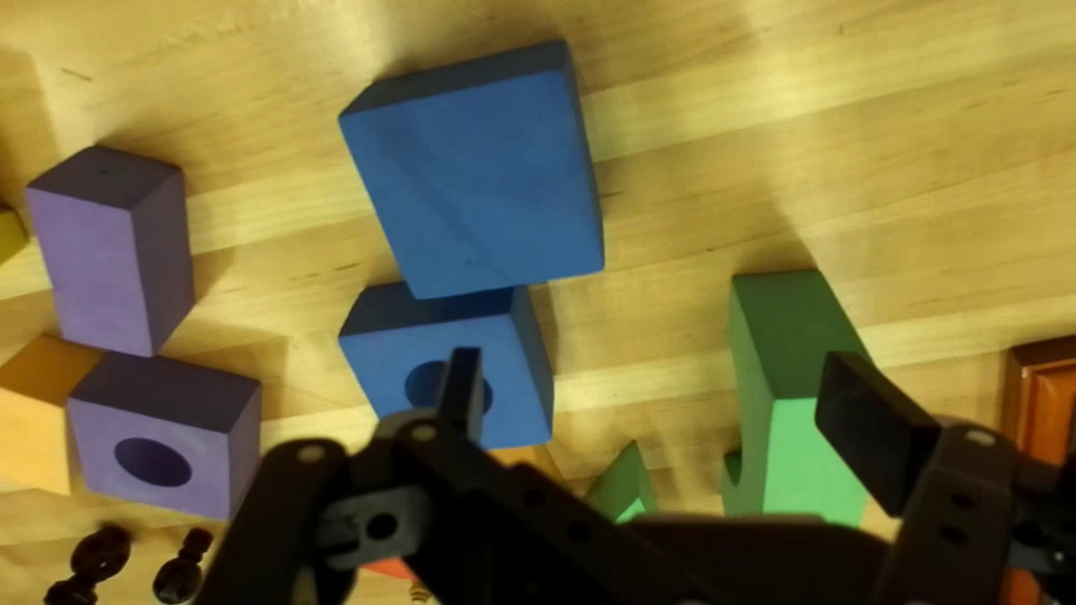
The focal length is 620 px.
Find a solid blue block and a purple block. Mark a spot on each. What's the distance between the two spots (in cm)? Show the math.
Solid blue block: pixel (465, 137), depth: about 19.8 cm
Purple block: pixel (106, 202), depth: about 22.1 cm
Difference in the image plane: about 13.2 cm
Depth difference = 22.1 - 19.8 = 2.3 cm
Straight-line distance = sqrt(difference in the image plane^2 + depth difference^2) = sqrt(13.2^2 + 2.3^2) = 13.4 cm
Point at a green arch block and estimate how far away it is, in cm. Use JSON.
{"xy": [790, 476], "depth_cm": 21.5}
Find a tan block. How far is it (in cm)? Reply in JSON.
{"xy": [46, 368], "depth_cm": 29.9}
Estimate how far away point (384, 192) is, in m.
0.212
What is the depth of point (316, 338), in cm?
29.9
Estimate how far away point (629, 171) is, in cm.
23.8
